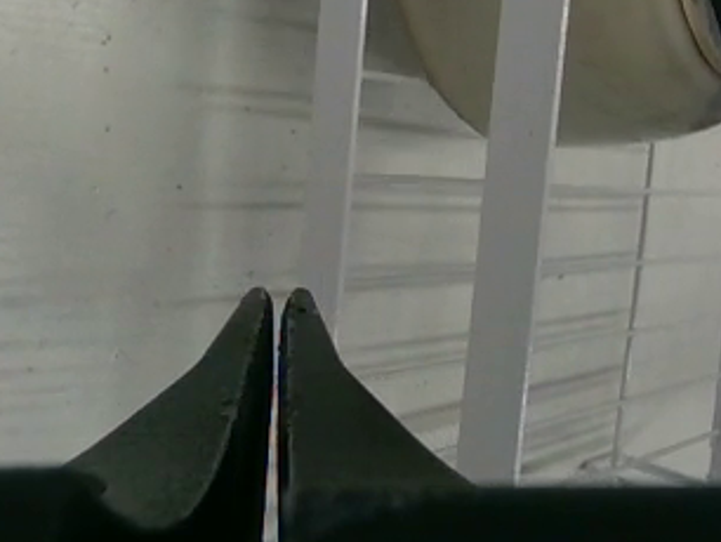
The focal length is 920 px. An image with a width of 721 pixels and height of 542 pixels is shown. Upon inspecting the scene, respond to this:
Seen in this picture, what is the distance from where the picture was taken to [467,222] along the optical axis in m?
0.33

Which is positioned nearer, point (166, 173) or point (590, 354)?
point (166, 173)

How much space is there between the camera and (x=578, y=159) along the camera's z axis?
1.237 ft

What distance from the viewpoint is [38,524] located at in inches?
1.36

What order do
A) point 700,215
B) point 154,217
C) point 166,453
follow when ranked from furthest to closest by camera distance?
point 700,215 → point 154,217 → point 166,453

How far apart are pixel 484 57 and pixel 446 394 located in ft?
0.51

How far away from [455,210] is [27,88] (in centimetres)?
16.5

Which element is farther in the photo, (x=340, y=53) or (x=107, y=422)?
(x=107, y=422)

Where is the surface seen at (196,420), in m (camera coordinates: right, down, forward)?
(-0.017, 0.016, 0.097)

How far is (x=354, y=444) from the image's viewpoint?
9.3 centimetres

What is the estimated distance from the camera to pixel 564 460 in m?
0.41

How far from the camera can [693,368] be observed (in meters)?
0.49

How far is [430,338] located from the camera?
0.33 m

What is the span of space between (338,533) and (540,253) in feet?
0.47

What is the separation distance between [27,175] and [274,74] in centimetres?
7.8

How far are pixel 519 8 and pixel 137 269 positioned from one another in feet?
0.39

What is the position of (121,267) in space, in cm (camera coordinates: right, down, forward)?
(-6.1, -0.1, 23.1)

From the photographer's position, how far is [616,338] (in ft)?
1.40

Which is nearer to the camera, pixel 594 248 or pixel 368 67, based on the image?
pixel 368 67

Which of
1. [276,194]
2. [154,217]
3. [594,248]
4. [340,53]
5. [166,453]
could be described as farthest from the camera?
[594,248]

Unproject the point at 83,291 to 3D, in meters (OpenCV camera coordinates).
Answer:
(-0.068, 0.005, 0.225)

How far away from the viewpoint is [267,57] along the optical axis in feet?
0.83
